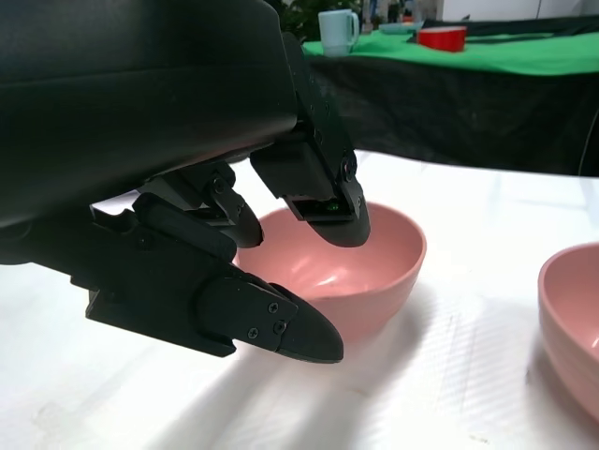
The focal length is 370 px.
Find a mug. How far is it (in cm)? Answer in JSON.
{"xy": [337, 27], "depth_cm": 78.8}
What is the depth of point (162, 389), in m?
0.213
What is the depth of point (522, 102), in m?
0.658
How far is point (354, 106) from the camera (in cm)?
79.6
